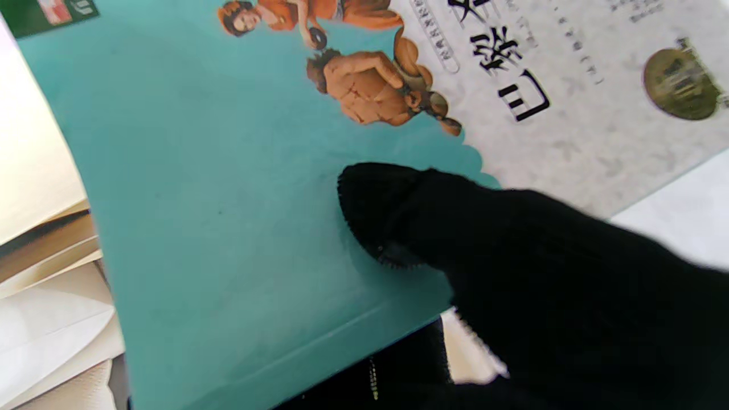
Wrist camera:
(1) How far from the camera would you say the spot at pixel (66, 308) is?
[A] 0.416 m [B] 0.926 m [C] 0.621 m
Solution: [A]
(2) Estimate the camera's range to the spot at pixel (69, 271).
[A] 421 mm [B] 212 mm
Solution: [A]
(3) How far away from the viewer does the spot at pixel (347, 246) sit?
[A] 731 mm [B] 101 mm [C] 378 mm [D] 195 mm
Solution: [B]
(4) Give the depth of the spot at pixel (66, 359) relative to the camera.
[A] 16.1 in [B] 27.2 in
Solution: [A]
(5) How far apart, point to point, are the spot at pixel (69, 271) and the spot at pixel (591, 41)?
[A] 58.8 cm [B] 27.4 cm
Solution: [A]
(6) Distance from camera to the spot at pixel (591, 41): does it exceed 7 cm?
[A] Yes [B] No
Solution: [A]
